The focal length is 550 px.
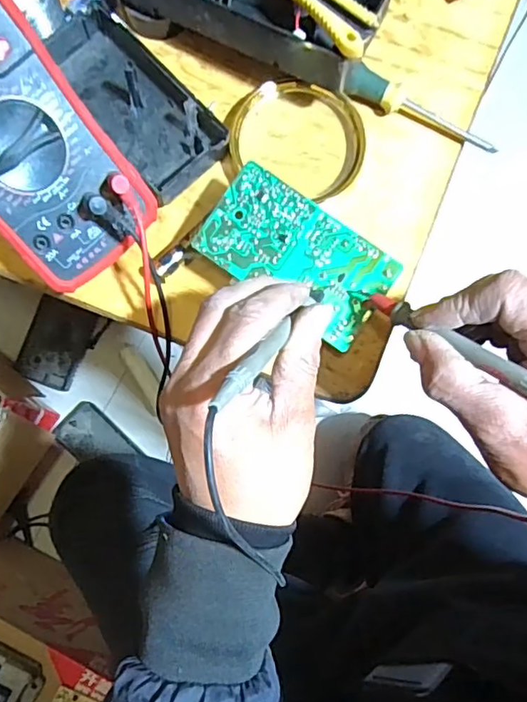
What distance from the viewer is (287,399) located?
0.271 metres

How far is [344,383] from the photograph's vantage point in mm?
372

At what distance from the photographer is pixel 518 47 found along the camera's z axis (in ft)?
3.368

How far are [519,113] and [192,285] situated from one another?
2.934ft

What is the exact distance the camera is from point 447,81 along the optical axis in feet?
1.353

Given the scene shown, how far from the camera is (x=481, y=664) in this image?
1.201 ft

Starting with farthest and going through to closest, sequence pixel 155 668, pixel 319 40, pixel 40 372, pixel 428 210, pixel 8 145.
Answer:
1. pixel 40 372
2. pixel 428 210
3. pixel 319 40
4. pixel 8 145
5. pixel 155 668

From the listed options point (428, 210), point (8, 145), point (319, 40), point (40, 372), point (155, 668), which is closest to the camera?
point (155, 668)

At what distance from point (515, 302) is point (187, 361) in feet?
0.510

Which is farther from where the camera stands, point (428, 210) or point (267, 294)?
point (428, 210)

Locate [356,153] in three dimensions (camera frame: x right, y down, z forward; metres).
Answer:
(0.062, -0.129, 0.392)

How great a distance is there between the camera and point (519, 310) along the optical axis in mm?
260

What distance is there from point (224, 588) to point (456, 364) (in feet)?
0.519

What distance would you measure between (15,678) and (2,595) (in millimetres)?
110

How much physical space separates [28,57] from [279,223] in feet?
0.515

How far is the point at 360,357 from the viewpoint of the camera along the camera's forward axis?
37.4 centimetres

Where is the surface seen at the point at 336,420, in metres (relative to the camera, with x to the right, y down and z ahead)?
(0.119, 0.117, 0.900)

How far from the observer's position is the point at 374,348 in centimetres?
37.5

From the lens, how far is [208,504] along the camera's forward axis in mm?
260

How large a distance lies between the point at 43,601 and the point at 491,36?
734 mm

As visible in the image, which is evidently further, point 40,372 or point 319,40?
point 40,372

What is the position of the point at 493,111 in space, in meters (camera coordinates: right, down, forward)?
(0.401, -0.408, 1.037)

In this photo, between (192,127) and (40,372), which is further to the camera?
(40,372)
